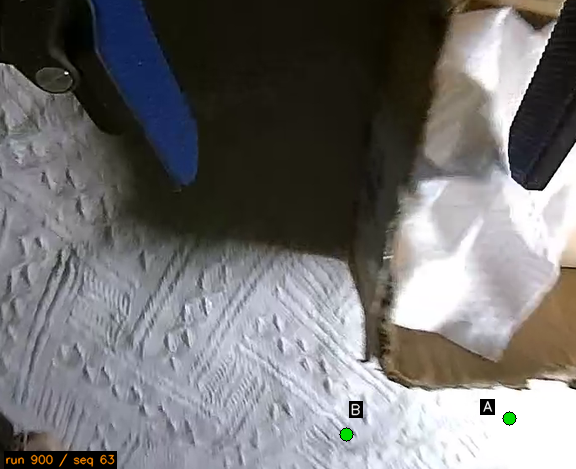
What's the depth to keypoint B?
26.9 cm
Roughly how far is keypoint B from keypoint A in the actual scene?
10.6 cm
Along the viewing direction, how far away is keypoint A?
28.2 cm
